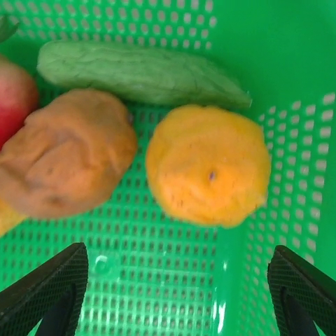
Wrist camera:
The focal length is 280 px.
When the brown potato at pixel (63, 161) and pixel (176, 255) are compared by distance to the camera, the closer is the brown potato at pixel (63, 161).
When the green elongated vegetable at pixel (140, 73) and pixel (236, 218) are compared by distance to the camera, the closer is pixel (236, 218).
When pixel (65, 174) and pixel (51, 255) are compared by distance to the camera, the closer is pixel (65, 174).
